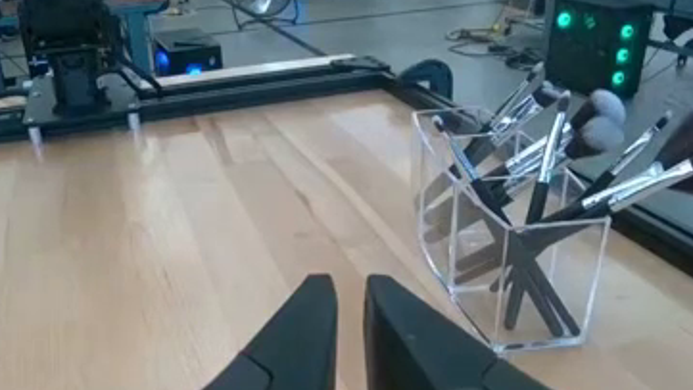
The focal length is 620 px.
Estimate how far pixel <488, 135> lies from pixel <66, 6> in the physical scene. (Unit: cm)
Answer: approximately 44.7 centimetres
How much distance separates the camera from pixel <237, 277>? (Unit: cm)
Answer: approximately 39.3 centimetres
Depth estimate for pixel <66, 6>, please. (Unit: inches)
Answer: approximately 23.6 inches
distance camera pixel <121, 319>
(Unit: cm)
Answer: approximately 35.1 centimetres
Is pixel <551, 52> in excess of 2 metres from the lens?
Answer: yes
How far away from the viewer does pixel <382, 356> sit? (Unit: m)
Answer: approximately 0.090 metres
